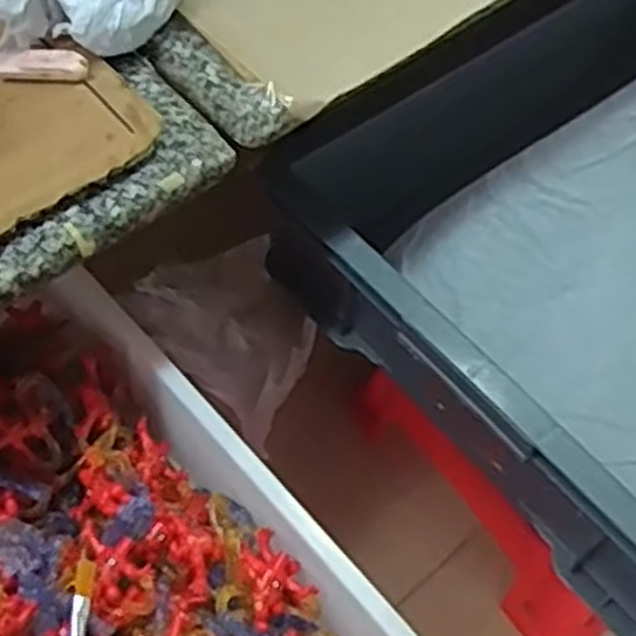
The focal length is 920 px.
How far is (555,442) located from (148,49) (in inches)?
12.93

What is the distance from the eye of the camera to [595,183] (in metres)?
0.804

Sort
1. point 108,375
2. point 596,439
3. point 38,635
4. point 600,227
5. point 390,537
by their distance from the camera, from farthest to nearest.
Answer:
point 390,537, point 600,227, point 596,439, point 108,375, point 38,635

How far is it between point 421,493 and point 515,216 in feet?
1.688

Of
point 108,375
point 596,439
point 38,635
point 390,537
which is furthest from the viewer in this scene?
point 390,537

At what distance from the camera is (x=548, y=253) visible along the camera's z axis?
0.760 meters

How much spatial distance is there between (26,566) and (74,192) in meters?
0.219

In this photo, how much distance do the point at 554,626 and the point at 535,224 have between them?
545 mm

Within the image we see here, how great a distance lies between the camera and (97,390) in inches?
22.60

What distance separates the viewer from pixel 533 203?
2.529 feet

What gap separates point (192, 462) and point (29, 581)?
124 millimetres

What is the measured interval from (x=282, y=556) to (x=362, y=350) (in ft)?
0.671

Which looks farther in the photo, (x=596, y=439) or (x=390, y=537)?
(x=390, y=537)

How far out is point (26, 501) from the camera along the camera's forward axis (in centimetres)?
56.2

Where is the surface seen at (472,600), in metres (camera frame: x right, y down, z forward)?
(0.180, 0.330, 1.134)

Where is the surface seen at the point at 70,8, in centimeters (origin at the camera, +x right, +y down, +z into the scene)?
(-13.3, -16.7, 47.9)

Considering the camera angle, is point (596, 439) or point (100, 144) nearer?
point (100, 144)

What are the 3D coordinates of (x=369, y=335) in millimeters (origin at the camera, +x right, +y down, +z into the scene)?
(38, 13, 703)

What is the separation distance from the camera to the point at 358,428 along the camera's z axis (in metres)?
1.210

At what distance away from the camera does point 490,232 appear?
746 mm

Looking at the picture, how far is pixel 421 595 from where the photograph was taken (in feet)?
3.773

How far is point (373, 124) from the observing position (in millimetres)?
672
